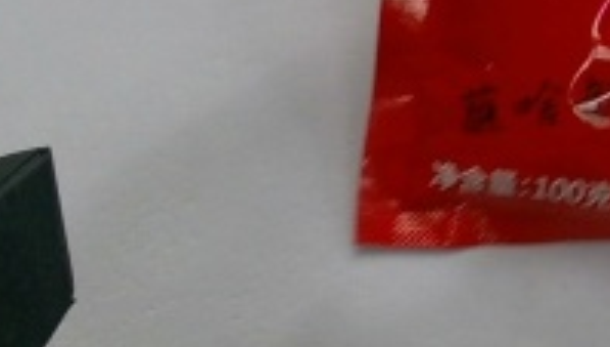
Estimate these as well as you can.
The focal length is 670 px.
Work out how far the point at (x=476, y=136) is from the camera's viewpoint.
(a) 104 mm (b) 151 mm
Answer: b
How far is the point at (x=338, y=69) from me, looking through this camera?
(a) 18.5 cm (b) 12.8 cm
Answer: a
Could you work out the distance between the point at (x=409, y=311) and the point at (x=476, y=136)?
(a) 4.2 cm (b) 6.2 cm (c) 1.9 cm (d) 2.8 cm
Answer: a
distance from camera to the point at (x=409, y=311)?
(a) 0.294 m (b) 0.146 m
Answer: b
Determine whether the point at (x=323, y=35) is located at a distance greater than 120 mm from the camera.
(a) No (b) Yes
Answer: b
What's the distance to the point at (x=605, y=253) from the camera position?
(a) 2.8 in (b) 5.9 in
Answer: b
